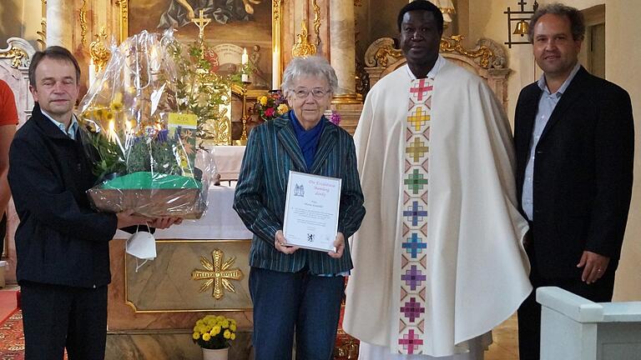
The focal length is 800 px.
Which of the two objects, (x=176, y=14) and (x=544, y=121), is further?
(x=176, y=14)

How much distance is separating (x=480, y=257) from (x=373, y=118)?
2.50 feet

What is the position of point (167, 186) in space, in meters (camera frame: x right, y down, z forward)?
(-0.52, 0.02, 2.72)

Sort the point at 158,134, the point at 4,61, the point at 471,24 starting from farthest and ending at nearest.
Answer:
the point at 471,24 > the point at 4,61 > the point at 158,134

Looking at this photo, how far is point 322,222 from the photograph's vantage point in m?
2.80

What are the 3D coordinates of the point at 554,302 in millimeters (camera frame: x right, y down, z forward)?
(706, 371, 2418)

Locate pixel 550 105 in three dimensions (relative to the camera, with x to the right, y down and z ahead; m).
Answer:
(0.93, -0.30, 3.26)

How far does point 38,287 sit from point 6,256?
5.88 m

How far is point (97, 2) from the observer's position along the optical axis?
845 cm

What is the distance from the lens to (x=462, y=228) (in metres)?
3.35

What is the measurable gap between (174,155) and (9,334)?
133 inches

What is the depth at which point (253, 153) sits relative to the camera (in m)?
2.92

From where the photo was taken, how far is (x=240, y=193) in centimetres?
289

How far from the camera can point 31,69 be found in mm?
2766

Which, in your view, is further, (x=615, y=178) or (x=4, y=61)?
(x=4, y=61)

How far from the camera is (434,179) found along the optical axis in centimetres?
338

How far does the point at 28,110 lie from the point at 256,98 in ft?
7.43

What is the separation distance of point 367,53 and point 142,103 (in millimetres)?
5935

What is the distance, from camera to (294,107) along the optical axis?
2.93m

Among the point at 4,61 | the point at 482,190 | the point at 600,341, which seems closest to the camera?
the point at 600,341

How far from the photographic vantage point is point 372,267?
11.4 ft

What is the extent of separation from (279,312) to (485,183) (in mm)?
1036

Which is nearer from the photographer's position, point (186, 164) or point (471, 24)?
point (186, 164)
